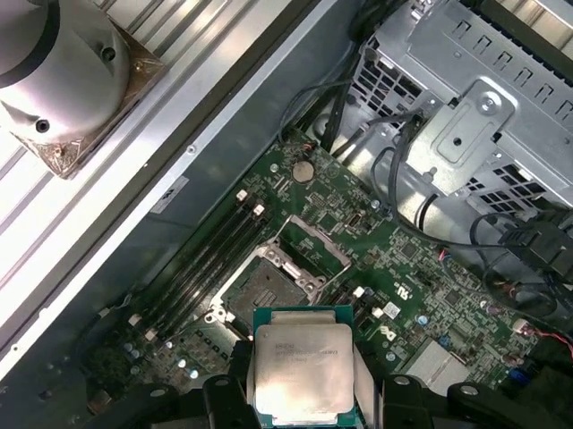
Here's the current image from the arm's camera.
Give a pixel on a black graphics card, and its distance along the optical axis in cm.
Not in the image
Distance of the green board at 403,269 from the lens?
~32.9 cm
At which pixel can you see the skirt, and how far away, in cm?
No skirt in view
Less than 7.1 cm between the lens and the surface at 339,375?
No
